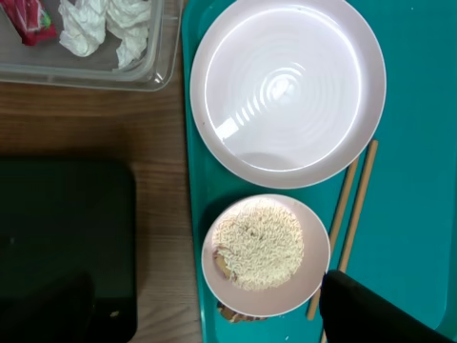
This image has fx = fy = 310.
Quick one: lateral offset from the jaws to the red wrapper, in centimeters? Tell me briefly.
Estimate: 14.7 centimetres to the left.

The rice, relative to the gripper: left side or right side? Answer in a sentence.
That's right.

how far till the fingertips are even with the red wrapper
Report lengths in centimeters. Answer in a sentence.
It's 21.0 centimetres.

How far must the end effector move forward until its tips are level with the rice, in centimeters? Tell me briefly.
The rice: 17.9 centimetres.

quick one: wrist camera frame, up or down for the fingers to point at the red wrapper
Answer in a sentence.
Go up.

